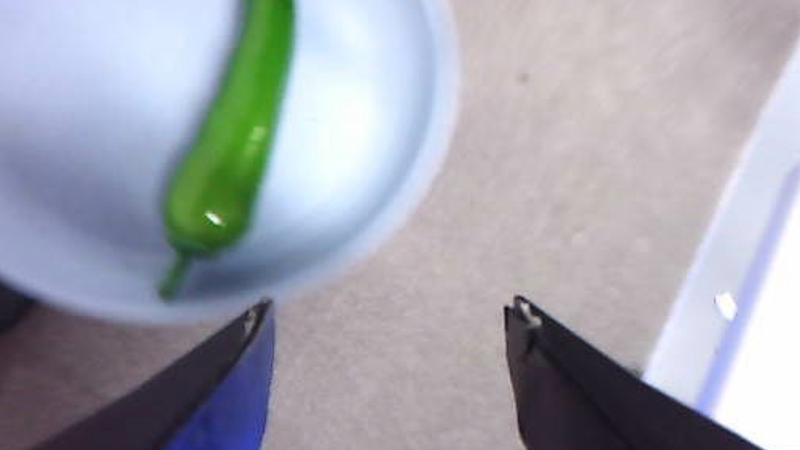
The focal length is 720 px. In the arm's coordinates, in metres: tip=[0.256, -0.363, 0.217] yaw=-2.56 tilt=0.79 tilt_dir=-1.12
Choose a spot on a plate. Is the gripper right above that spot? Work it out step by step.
Plate: pixel (16, 142)
Going straight down, the gripper lands at: (332, 426)
Error right in the picture ~ -0.121 m
Error up in the picture ~ 0.089 m
Picture right, in the arm's axes = (cos(yaw), sin(yaw)) = (cos(-2.56), sin(-2.56)) = (-0.836, -0.549)
Picture up, in the arm's axes = (-sin(yaw), cos(yaw)) = (0.549, -0.836)
Move = error right * picture right + error up * picture up = -0.121 * (-0.836, -0.549) + 0.089 * (0.549, -0.836) = (0.150, -0.008) m
Target = tip + move = (0.256, -0.363) + (0.150, -0.008) = (0.406, -0.371) m
Length of the move = sqrt(0.150**2 + (-0.008)**2) = 0.150 m
Lined up (within 0.02 m)? 0.150 >= 0.02, so no
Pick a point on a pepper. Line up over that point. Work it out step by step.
Pepper: pixel (241, 94)
Going straight down, the gripper lands at: (332, 426)
Error right in the picture ~ -0.042 m
Error up in the picture ~ 0.104 m
Picture right, in the arm's axes = (cos(yaw), sin(yaw)) = (cos(-2.56), sin(-2.56)) = (-0.836, -0.549)
Picture up, in the arm's axes = (-sin(yaw), cos(yaw)) = (0.549, -0.836)
Move = error right * picture right + error up * picture up = -0.042 * (-0.836, -0.549) + 0.104 * (0.549, -0.836) = (0.092, -0.064) m
Target = tip + move = (0.256, -0.363) + (0.092, -0.064) = (0.348, -0.427) m
Length of the move = sqrt(0.092**2 + (-0.064)**2) = 0.112 m
Lined up before the move (within 0.02 m)? 0.112 >= 0.02, so no
